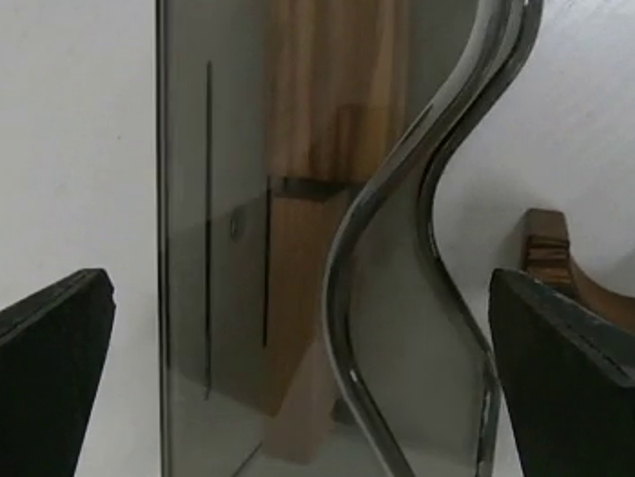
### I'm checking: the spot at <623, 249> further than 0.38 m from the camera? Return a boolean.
false

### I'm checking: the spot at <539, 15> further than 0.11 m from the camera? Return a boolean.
true

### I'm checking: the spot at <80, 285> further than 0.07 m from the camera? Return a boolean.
true

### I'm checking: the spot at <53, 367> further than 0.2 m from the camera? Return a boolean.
false

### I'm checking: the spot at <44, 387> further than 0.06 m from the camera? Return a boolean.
true

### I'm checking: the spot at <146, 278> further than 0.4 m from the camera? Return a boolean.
false

